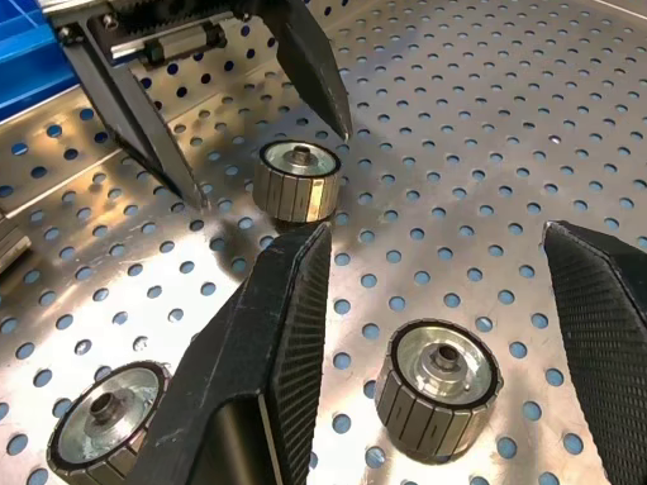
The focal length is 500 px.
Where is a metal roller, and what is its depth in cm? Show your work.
Position in the image: (441, 377)
Opposite edges: (408, 453), (460, 328)
Span in pixels = sqrt((460 - 408)^2 + (453 - 328)^2) = 135 px
Actual span: about 4.3 cm
Depth = focal length * actual span / span in pixels = 500 * 4.3 / 135 = 15.9 cm
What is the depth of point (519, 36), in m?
0.323
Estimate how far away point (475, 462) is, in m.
0.161
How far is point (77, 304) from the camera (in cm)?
20.0
